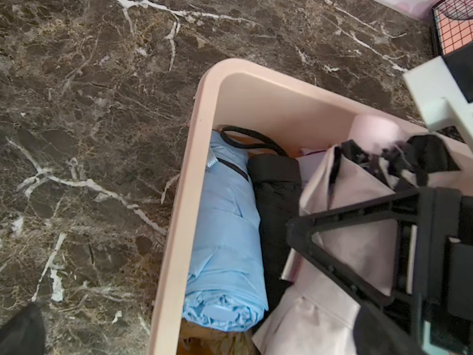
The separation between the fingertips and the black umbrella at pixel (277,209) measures 0.183 m.
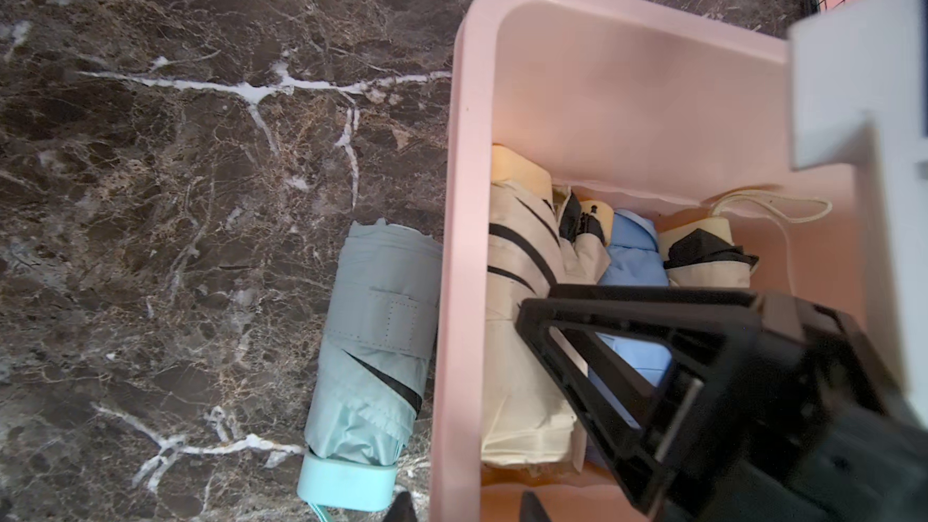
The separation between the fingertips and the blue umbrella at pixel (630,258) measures 0.198 m.
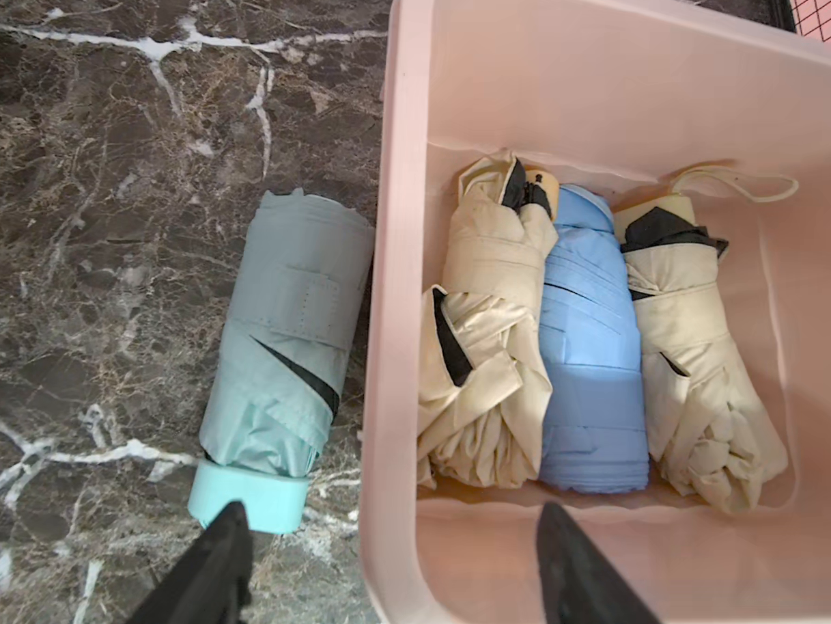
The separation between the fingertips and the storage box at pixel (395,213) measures 0.077 m.
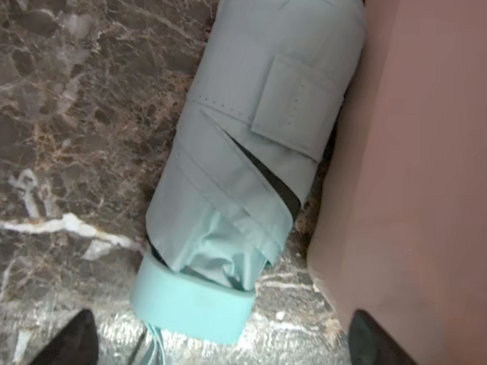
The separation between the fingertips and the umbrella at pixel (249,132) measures 0.065 m.
